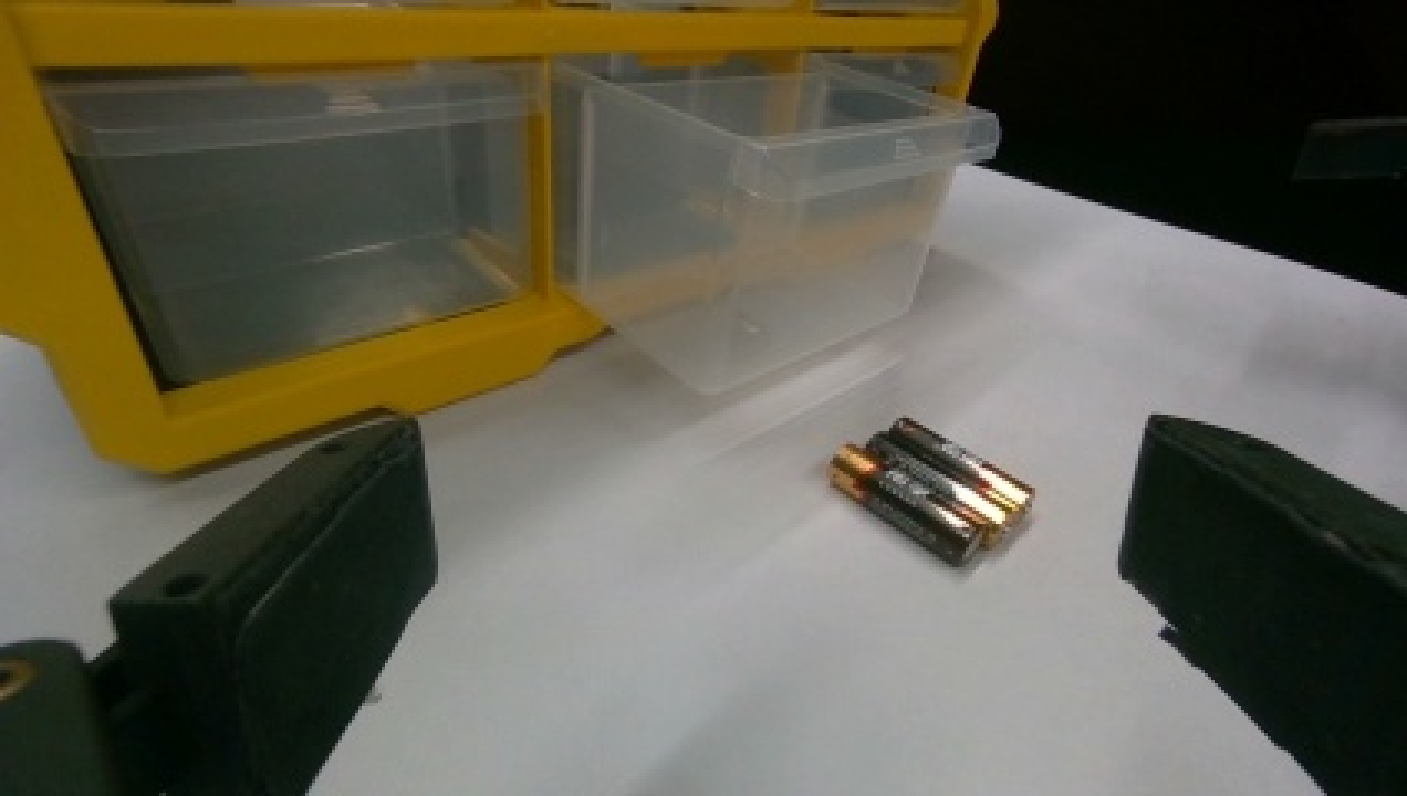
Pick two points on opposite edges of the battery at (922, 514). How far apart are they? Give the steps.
Real span ≈ 4.9 cm
Opposite edges: (834, 455), (972, 547)
Span in pixels = √((972 - 834)² + (547 - 455)²) = 166 px
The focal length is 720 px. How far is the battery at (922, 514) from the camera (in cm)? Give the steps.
Depth = focal length × real span / span in pixels = 720 × 4.9 / 166 = 21.3 cm
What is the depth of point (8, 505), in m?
0.187
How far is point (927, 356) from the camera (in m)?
0.311
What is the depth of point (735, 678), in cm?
17.2
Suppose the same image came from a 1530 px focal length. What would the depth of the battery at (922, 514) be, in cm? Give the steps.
Depth = focal length × real span / span in pixels = 1530 × 4.9 / 166 = 45.2 cm
